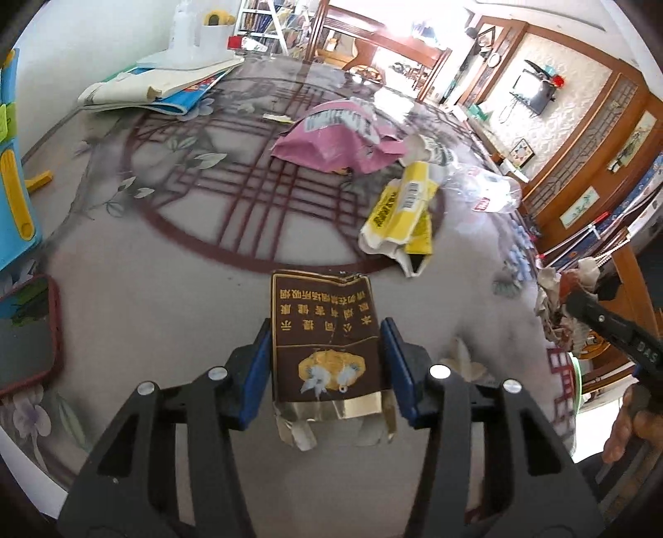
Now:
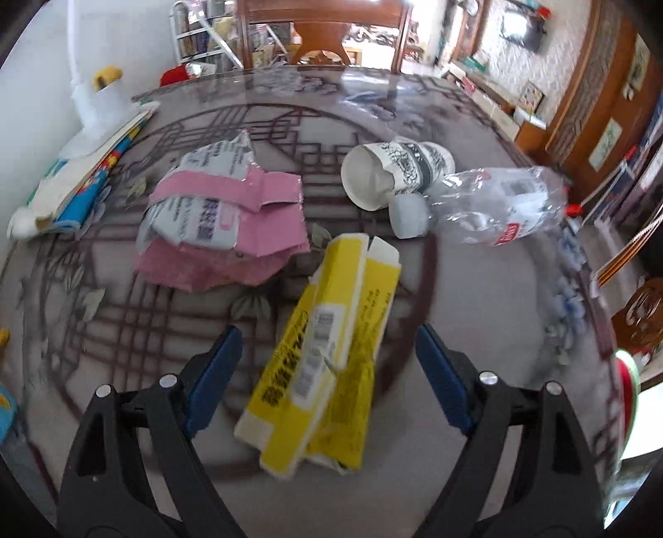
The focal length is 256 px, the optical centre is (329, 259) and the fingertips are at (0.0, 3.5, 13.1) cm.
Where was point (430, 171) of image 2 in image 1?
[446, 159]
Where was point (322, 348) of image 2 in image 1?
[415, 193]
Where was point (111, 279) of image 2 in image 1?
[235, 149]
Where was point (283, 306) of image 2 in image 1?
[371, 193]
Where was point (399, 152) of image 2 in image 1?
[433, 143]
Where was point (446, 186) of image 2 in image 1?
[455, 168]
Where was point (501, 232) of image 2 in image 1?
[479, 200]
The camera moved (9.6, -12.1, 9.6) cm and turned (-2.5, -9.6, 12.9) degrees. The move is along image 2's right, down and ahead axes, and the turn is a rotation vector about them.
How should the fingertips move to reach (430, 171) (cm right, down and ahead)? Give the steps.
In image 1: (446, 159)
Lens distortion: too large to triangulate
Depth by eye ~ 17.5 cm
Right of the camera ~ 7.6 cm
Down from the camera ~ -6.7 cm
From the fingertips = (right, down, depth) - fingertips = (7.6, -6.7, 17.5) - (0.0, 3.5, 13.1) = (7.6, -10.2, 4.4) cm
Between the fingers? no
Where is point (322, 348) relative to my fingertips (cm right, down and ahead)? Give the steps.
In image 1: (415, 193)
Lens distortion: too large to triangulate
Depth by eye ~ 9.6 cm
Right of the camera = (x - centre x) * depth / focal length = (322 - 329) * 9.6 / 256 = -0.3 cm
Down from the camera = (y - centre y) * depth / focal length = (348 - 259) * 9.6 / 256 = 3.3 cm
From the fingertips = (right, down, depth) - fingertips = (-0.3, 3.3, 9.6) - (0.0, 3.5, 13.1) = (-0.3, -0.2, -3.5) cm
Between the fingers? maybe
